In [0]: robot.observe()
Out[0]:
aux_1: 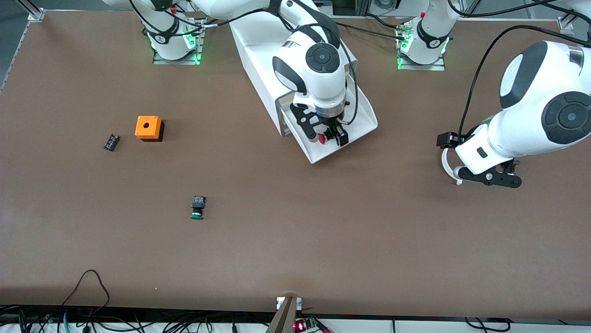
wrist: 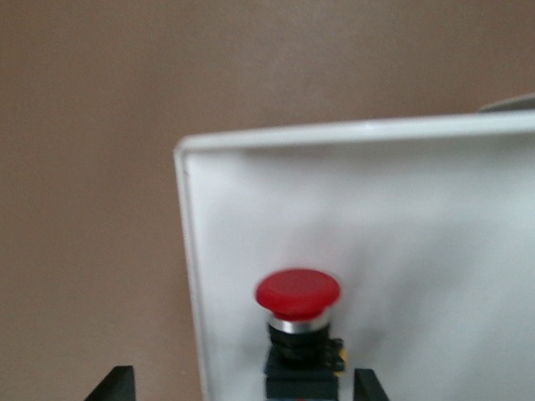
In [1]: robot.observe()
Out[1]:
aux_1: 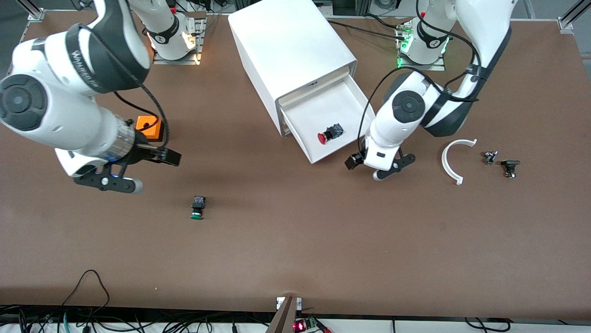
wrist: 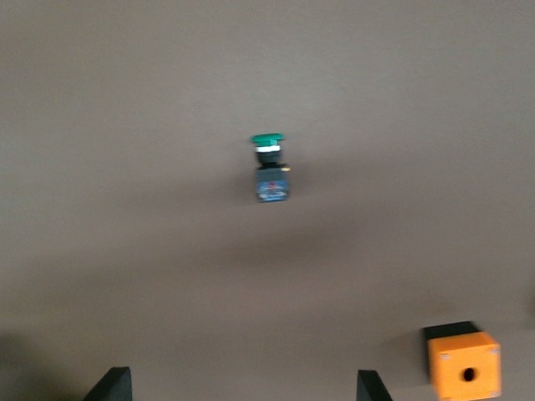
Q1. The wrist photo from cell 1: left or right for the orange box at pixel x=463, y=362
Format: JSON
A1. {"answer": "right"}

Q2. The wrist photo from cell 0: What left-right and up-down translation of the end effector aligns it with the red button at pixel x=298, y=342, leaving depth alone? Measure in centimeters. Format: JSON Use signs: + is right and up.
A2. {"right_cm": 2.3, "up_cm": 0.8}

